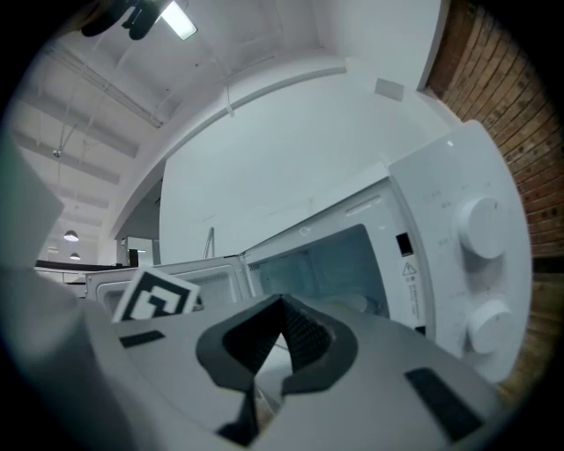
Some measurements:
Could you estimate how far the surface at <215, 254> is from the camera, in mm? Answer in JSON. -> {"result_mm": 761}
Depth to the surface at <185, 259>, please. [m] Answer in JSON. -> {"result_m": 0.829}
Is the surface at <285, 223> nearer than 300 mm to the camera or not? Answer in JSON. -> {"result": false}
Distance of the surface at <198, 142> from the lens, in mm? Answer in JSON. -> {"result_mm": 1061}
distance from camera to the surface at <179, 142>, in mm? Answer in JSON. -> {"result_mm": 1123}
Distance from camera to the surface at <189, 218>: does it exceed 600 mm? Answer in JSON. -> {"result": true}
